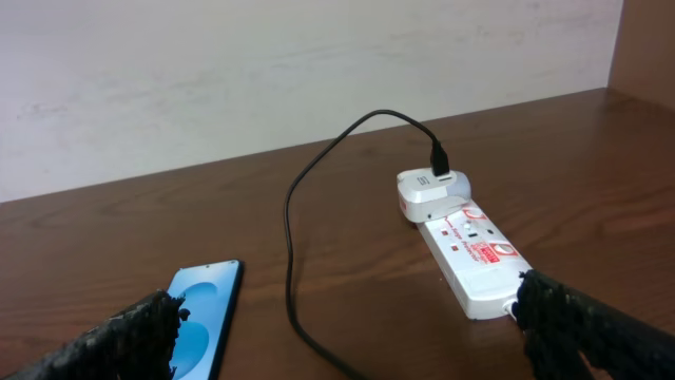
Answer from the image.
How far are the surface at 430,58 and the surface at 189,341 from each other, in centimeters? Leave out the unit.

51.6

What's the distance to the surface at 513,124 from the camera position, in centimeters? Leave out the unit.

54.5

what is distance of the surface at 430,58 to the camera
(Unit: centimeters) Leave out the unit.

55.5

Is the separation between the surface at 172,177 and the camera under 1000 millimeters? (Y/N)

Y.

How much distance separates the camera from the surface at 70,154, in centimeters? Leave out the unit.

57.9

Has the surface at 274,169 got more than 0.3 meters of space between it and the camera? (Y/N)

Y.

